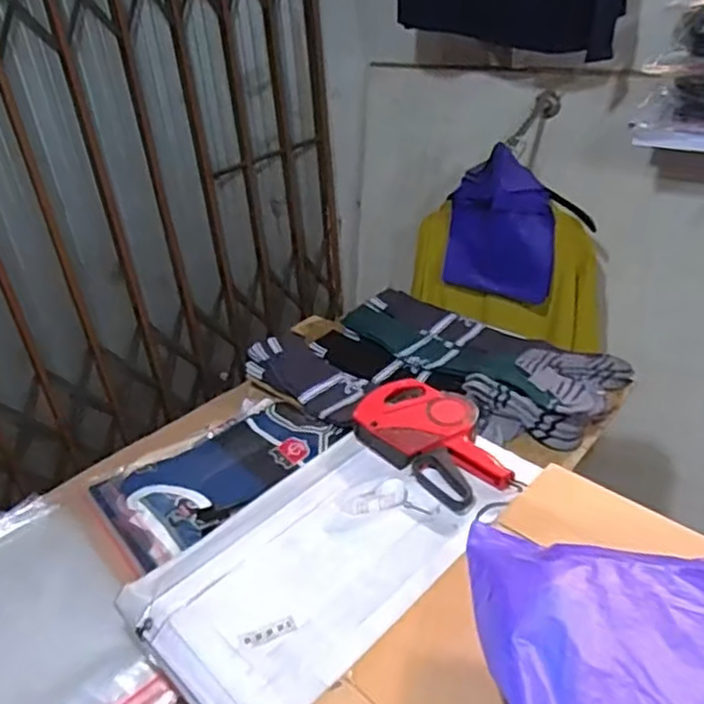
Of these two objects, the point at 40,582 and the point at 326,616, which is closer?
the point at 326,616

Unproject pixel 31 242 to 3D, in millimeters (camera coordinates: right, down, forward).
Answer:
(-822, -282, 1739)

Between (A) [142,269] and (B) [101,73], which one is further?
(A) [142,269]

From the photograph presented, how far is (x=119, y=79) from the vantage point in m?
1.726

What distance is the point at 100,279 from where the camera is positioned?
186.2cm

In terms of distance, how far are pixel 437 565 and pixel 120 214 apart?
4.709 feet

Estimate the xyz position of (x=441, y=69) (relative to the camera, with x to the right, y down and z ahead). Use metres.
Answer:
(0.245, -0.774, 1.854)

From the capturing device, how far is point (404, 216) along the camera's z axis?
2.055 metres

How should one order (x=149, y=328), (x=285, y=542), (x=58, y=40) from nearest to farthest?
(x=285, y=542)
(x=58, y=40)
(x=149, y=328)

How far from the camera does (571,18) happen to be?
129.9cm

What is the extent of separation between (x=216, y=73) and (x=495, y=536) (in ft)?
5.280

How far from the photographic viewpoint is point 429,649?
0.668 meters

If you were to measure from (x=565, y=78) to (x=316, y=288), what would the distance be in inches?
42.46

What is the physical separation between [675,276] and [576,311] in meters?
0.284

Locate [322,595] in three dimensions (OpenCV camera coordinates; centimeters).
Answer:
(-3.3, 26.9, 74.9)

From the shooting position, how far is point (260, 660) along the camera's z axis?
0.684 metres

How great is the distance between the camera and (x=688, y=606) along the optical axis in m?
0.530

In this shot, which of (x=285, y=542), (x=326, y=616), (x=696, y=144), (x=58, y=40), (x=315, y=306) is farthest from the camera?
(x=315, y=306)

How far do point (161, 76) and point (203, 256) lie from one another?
0.523 meters

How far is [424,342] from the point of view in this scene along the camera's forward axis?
4.335 ft

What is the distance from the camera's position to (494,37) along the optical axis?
1439 millimetres

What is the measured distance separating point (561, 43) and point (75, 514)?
1.234m

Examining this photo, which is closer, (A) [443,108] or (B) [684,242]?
(B) [684,242]
